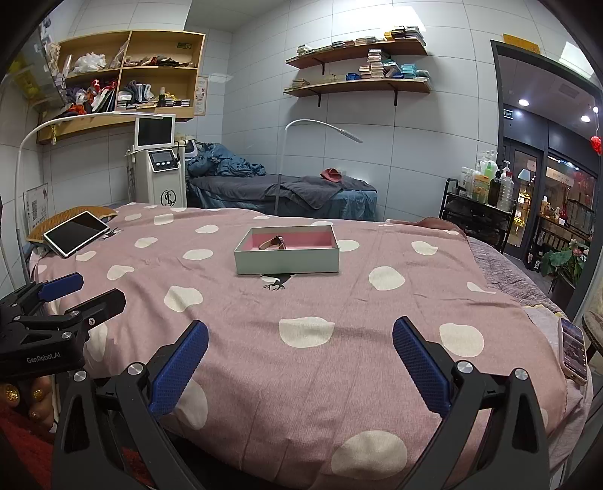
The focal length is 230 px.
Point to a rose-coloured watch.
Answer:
(274, 243)

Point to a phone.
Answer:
(573,348)

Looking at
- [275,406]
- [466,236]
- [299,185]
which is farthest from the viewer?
[299,185]

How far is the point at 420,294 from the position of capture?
0.337 metres

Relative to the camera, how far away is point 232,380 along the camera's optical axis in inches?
7.90

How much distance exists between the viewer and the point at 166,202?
145.7 centimetres

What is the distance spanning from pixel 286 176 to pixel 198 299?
1855 millimetres

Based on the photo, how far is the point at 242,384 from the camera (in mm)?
196

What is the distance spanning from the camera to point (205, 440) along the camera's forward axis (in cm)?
15.5

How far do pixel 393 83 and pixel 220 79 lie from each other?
246.6cm

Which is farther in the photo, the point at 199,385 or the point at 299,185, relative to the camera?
the point at 299,185

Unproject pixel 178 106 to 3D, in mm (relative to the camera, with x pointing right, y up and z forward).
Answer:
(-1032, 1241, 1450)

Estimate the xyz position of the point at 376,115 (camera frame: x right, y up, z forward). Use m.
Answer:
(0.544, 1.000, 1.385)

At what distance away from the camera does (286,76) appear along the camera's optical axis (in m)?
1.779

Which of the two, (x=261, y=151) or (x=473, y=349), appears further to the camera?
(x=261, y=151)

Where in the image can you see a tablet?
(75, 233)

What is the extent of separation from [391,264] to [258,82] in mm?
2618

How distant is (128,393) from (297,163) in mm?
2145

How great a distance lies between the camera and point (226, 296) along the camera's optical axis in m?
0.356

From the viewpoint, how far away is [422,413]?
15.8 cm
